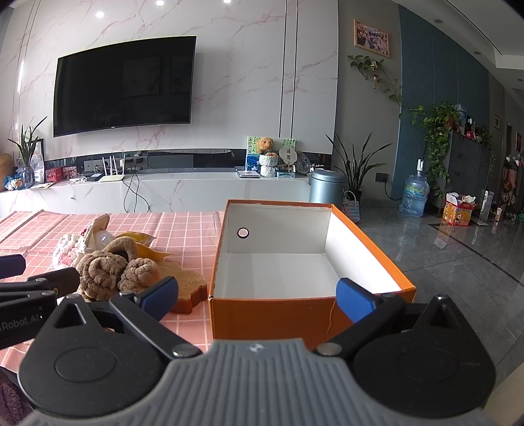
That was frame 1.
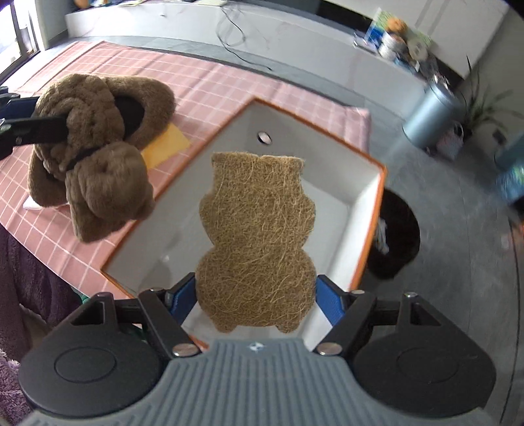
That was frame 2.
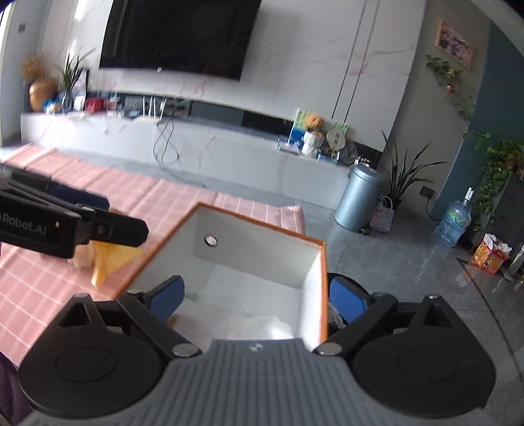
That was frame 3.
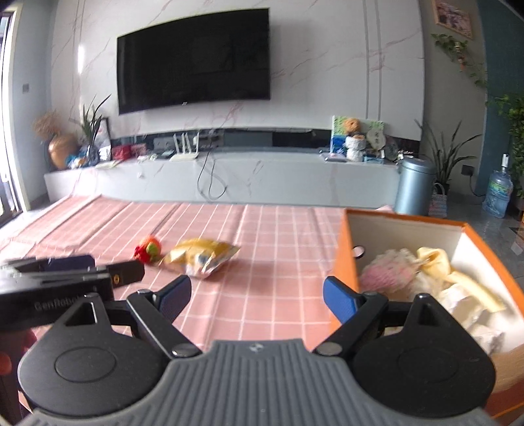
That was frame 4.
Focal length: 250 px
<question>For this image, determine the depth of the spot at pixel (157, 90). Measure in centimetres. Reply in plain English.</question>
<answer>Roughly 149cm from the viewpoint.</answer>
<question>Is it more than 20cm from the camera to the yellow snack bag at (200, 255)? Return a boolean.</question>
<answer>true</answer>
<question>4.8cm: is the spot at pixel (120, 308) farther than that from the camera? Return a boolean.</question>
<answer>true</answer>
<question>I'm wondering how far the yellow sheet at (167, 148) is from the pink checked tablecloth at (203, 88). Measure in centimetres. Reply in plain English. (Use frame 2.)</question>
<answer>Around 20cm.</answer>
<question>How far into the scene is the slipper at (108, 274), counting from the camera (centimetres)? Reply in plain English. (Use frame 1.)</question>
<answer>28cm or so.</answer>
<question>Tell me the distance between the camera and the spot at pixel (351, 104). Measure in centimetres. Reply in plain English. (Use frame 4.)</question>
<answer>It's 150cm away.</answer>
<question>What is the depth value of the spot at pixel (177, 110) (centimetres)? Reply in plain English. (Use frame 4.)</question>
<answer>The depth is 165cm.</answer>
